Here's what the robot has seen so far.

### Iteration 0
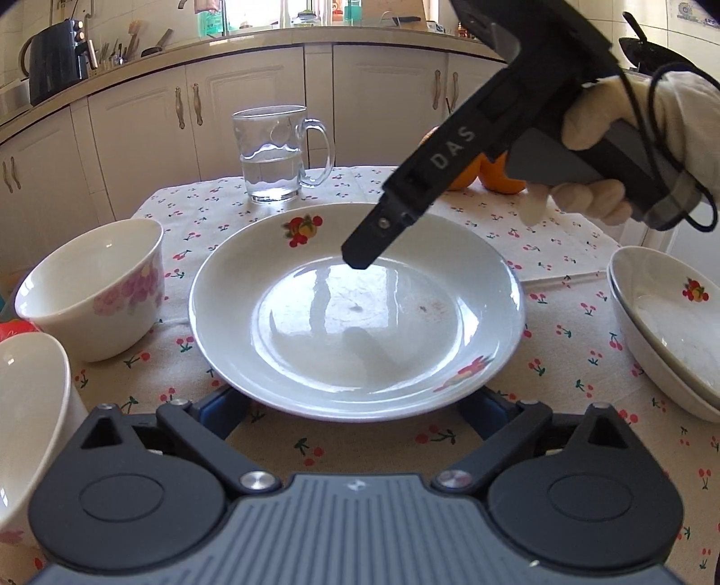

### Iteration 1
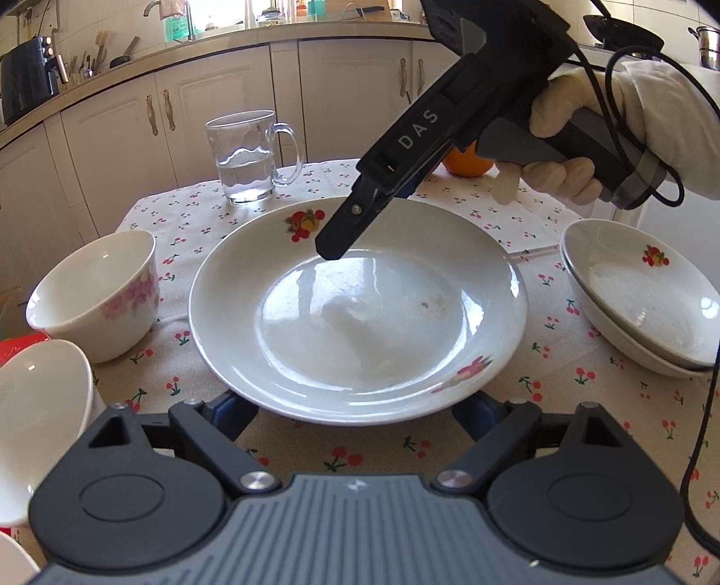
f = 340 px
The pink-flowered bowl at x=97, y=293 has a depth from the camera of 20 cm.
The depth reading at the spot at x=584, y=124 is 14 cm.
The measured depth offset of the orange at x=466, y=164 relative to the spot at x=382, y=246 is 17 cm.
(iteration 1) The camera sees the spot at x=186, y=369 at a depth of 18 cm.
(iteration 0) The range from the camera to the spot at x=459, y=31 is 111 cm.
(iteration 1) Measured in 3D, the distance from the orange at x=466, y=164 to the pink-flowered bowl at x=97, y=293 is 43 cm.
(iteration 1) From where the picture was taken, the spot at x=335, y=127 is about 102 cm away.
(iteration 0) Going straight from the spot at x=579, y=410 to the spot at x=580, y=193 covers 11 cm.
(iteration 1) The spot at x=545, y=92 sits 13 cm from the camera.
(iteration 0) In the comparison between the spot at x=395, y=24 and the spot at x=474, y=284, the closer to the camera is the spot at x=474, y=284.
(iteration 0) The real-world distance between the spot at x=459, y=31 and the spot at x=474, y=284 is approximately 159 cm.
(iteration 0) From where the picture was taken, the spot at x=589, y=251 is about 28 cm away.
